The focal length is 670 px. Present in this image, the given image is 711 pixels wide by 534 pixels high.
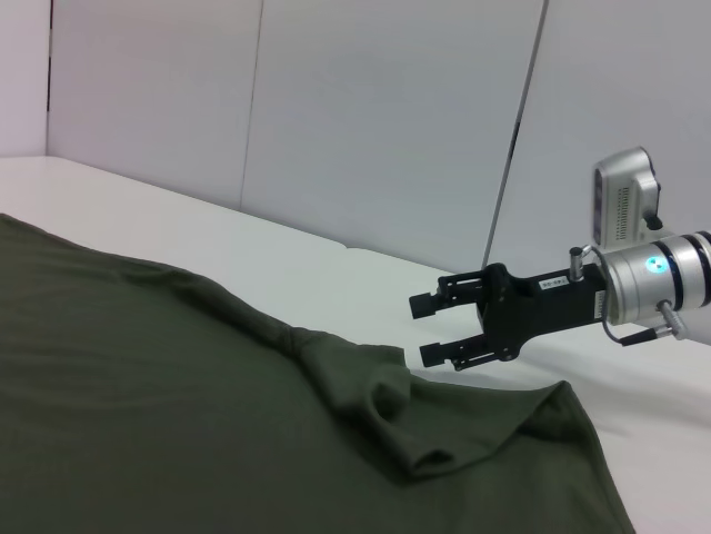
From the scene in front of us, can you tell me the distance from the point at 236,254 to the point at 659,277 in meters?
0.47

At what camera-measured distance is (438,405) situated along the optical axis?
1.652ft

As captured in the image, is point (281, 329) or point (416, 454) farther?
point (281, 329)

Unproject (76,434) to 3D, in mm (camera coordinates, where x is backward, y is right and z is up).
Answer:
(-400, -159, -95)

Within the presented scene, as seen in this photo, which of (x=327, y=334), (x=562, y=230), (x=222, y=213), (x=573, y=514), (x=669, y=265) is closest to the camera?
(x=573, y=514)

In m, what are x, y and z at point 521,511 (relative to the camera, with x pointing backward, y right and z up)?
(-0.397, 0.101, -0.139)

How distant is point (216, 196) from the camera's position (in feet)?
3.34

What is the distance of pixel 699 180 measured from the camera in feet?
2.42

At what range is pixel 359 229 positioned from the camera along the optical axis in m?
0.92

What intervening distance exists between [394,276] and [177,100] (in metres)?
0.45

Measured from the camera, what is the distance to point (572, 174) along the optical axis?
0.79m

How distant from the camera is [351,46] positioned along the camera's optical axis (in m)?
0.88

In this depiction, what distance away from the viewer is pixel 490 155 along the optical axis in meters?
0.83

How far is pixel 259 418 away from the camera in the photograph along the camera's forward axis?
45.0 centimetres

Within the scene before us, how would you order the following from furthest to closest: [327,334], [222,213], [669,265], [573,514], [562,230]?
[222,213] → [562,230] → [327,334] → [669,265] → [573,514]

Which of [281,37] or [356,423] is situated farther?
[281,37]

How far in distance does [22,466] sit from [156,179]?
0.75 meters

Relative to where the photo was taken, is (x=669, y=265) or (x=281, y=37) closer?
(x=669, y=265)

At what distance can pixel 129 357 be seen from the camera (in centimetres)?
50.4

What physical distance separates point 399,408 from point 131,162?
741 millimetres

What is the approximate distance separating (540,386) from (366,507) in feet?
0.83

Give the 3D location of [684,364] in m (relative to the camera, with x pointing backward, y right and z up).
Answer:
(-0.689, 0.339, -0.094)

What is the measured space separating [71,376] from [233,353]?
12.3cm
